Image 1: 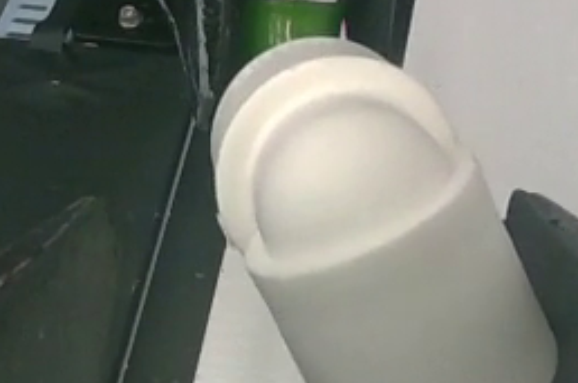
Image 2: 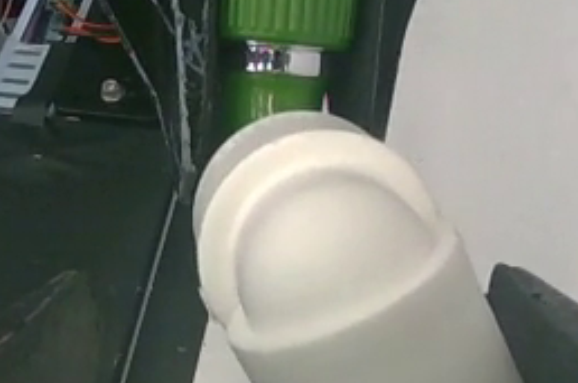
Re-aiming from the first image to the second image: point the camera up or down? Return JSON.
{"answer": "up"}
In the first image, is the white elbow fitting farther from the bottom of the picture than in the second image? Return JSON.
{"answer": "yes"}
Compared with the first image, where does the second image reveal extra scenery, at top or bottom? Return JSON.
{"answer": "top"}
